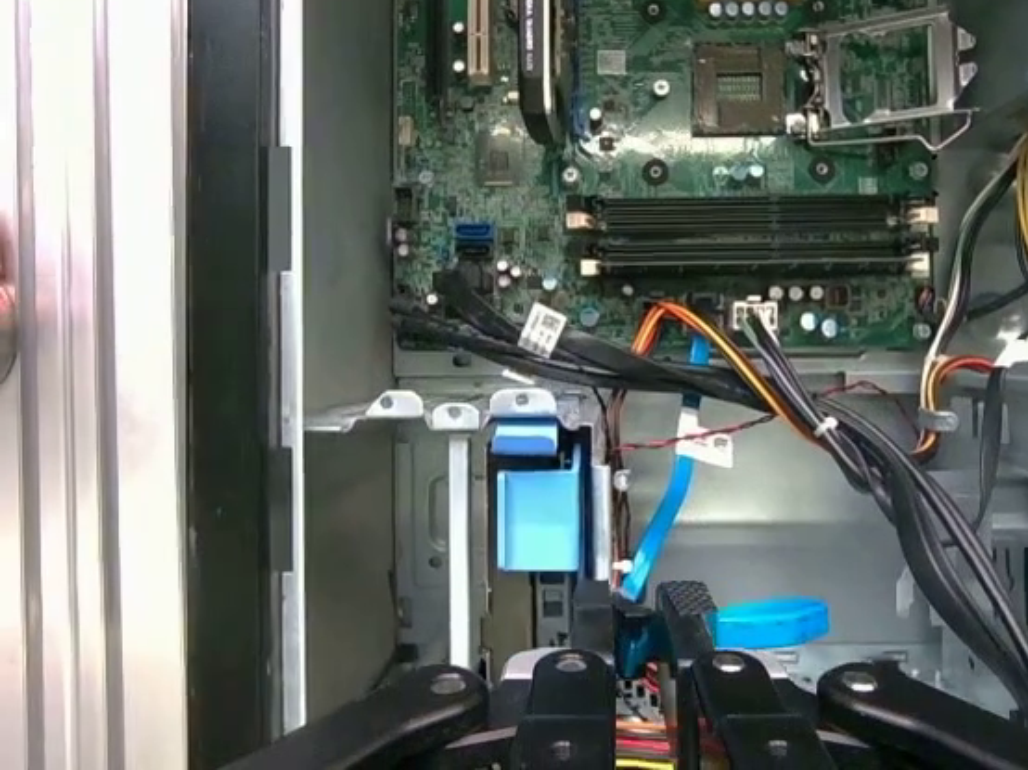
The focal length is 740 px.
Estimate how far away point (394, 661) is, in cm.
33.7
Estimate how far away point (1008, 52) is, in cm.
27.9
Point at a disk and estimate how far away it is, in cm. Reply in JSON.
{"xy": [540, 513], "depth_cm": 19.3}
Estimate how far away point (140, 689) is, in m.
0.360
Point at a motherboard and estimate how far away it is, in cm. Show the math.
Location: (706, 123)
Edge pixels: (396, 115), (950, 115)
Size in the image = 950 − 396 = 554 px
True size ≈ 24.3 cm
Depth = focal length × true size ÷ size in the image = 740 × 24.3 ÷ 554 = 32.5 cm
